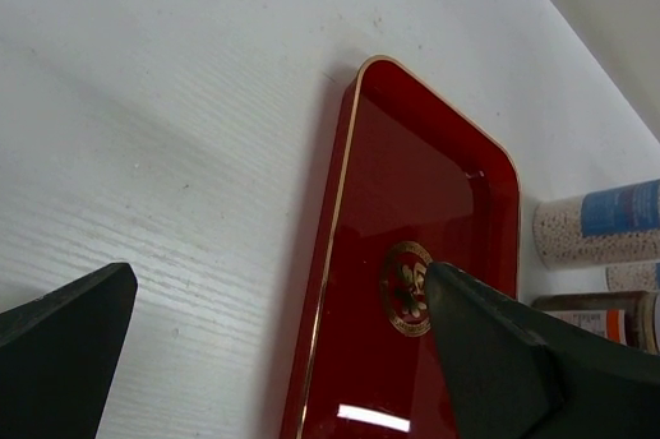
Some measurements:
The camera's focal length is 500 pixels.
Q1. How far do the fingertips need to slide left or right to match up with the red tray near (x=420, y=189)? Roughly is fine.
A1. 8 centimeters right

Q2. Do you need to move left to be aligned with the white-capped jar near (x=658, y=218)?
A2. No

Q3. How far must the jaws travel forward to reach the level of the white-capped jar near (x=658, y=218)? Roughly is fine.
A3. 13 centimeters

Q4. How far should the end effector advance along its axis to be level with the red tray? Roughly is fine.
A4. 13 centimeters

